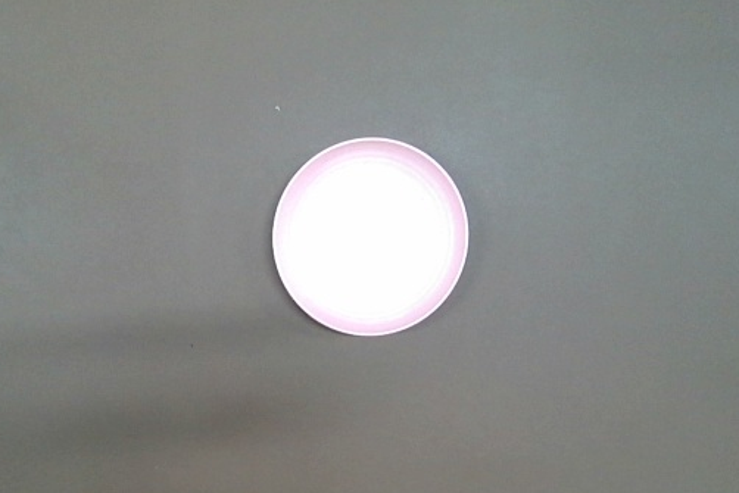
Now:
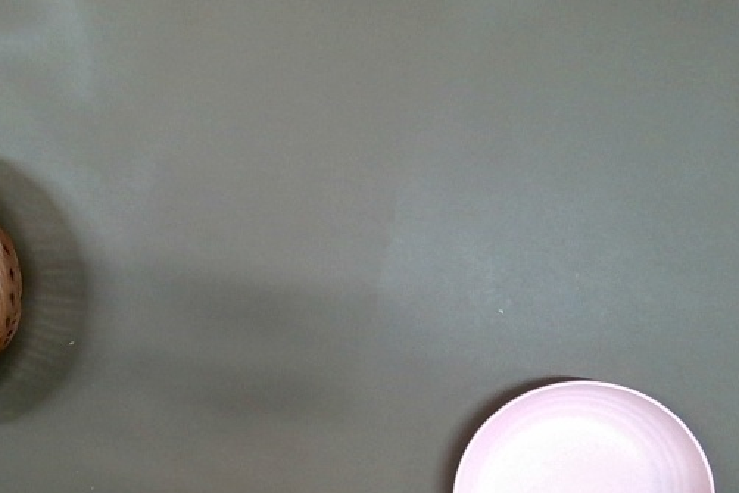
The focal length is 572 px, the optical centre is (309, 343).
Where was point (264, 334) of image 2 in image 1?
[99, 176]
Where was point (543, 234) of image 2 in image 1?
[292, 36]
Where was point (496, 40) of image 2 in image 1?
out of view
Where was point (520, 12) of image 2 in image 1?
out of view
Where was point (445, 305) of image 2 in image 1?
[233, 114]
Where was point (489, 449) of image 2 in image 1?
[295, 218]
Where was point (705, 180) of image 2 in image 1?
out of view
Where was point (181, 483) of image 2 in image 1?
[69, 319]
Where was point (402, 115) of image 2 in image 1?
out of view
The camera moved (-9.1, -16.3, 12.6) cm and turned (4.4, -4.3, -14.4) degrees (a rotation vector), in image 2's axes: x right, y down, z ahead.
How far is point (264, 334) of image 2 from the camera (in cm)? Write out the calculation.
In image 1: (99, 176)
Lens distortion: small
Without the rotation = (99, 176) rotated by (-4.4, 4.3, 14.4) degrees = (190, 186)
Shift in y = 186 - 334 = -148 px
Pixels from centre = 186 - 343 = -157 px
Depth = (focal length * move down - pixels from centre * move ahead) / shift = (572 * (-16.3) - (-157) * 12.6) / (-148) = (-9323.6 - (-1978.2)) / (-148) = -7345.4 / (-148) = 49.6 cm
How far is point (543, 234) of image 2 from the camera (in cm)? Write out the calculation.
In image 1: (292, 36)
Lens distortion: small
Without the rotation = (292, 36) rotated by (-4.4, 4.3, 14.4) degrees = (404, 99)
Shift in x = 404 - 543 = -139 px
Pixels from centre = 404 - 309 = 95 px
Depth = (focal length * move right - pixels from centre * move ahead) / shift = (572 * (-9.1) - 95 * 12.6) / (-139) = (-5205.2 - 1197) / (-139) = -6402.2 / (-139) = 46.1 cm
